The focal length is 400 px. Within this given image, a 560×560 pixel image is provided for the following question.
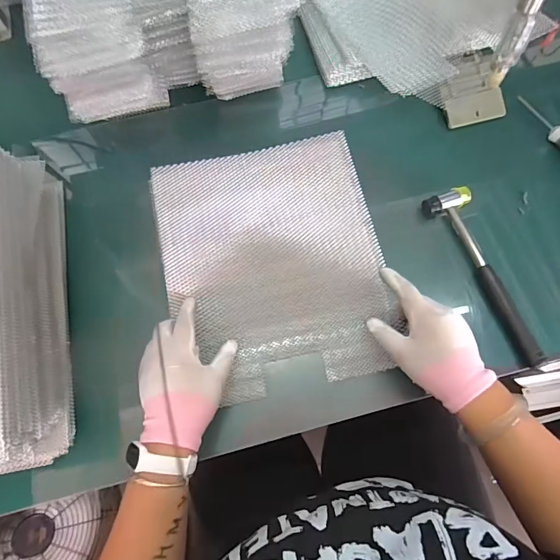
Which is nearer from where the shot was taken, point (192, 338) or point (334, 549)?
point (334, 549)

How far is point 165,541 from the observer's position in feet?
1.211

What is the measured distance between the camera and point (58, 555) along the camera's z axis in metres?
0.854

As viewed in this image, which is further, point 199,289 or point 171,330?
point 199,289

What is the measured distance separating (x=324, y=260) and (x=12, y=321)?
0.360 meters

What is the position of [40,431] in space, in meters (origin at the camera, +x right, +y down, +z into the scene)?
(-0.244, 0.154, 0.402)

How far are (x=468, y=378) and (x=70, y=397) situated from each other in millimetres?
439

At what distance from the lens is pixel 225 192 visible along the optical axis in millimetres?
551

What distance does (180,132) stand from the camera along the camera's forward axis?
0.756 metres

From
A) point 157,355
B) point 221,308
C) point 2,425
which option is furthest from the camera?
point 221,308

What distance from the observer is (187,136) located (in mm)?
762

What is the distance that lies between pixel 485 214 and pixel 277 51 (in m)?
0.639

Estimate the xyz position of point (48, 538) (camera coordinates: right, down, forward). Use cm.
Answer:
(-49.5, 55.3, 84.1)

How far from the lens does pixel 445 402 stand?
410 mm

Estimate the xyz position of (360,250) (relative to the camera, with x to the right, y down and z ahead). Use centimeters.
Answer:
(10.5, -3.8, 51.6)

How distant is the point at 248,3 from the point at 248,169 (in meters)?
0.196

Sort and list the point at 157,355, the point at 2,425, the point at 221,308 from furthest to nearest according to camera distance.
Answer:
the point at 221,308, the point at 157,355, the point at 2,425

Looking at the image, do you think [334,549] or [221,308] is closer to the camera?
[334,549]

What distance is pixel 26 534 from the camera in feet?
2.656

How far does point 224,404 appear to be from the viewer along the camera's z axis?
0.465m

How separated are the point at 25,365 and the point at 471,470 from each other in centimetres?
59.7

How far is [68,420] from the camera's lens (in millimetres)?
446

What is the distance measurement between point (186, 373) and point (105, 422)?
1.688ft
